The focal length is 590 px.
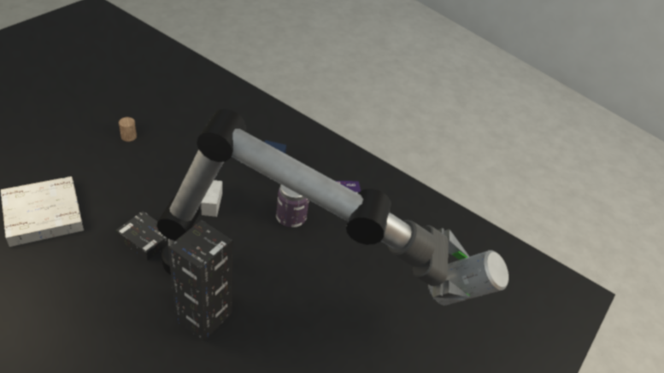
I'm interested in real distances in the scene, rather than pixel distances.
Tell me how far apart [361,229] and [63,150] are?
822 millimetres

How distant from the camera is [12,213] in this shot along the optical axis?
1153 mm

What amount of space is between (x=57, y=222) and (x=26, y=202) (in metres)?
0.086

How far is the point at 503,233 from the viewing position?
52.28 inches

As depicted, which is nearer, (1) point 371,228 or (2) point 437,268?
(1) point 371,228

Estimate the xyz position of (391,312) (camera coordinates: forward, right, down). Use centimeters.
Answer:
(113.7, 11.5, 24.4)

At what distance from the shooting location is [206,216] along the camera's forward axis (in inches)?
49.22

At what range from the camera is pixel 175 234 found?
3.443 feet

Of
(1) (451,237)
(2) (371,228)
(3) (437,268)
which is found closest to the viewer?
(2) (371,228)

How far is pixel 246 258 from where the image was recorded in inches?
46.67

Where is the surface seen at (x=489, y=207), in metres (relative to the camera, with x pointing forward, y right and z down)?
(2.631, 0.699, 0.095)

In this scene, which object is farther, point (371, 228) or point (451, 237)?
point (451, 237)

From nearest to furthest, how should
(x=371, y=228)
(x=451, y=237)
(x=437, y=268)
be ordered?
(x=371, y=228), (x=437, y=268), (x=451, y=237)

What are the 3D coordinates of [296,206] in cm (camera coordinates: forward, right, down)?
(120.9, -7.2, 4.2)

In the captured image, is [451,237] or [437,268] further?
[451,237]

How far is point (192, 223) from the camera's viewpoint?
106.0 centimetres

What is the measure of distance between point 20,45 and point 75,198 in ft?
2.124

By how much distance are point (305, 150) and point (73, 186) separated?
1.721ft

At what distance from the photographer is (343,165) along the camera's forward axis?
142.2 centimetres

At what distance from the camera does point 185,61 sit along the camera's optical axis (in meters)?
1.641

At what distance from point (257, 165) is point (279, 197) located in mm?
343

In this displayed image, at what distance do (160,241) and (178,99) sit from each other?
1.628 ft

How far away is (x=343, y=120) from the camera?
115.80 inches
